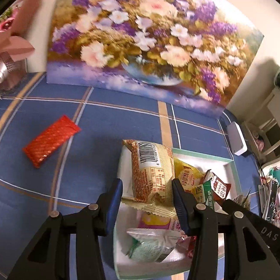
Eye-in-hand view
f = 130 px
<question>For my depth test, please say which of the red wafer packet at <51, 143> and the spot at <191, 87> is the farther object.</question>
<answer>spot at <191, 87></answer>
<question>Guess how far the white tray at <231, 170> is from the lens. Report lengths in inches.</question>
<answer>11.3</answer>
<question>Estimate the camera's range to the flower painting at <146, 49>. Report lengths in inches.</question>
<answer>10.8</answer>
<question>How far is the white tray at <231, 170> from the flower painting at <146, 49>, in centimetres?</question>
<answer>38.3</answer>
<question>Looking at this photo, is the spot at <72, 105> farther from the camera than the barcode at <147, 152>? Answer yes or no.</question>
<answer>yes</answer>
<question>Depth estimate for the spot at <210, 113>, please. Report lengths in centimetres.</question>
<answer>40.6</answer>
